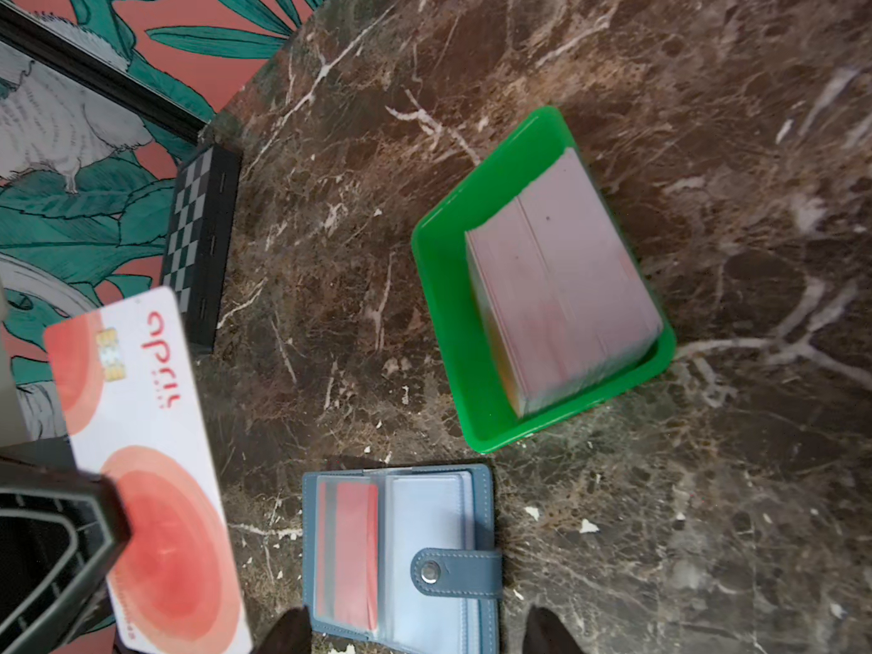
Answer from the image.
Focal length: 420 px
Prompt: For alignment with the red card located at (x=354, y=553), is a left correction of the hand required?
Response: yep

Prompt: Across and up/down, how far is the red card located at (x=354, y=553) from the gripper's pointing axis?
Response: It's 40 millimeters left and 132 millimeters down in the gripper's frame.

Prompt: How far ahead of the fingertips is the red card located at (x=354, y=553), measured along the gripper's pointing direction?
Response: About 145 millimeters, forward only.

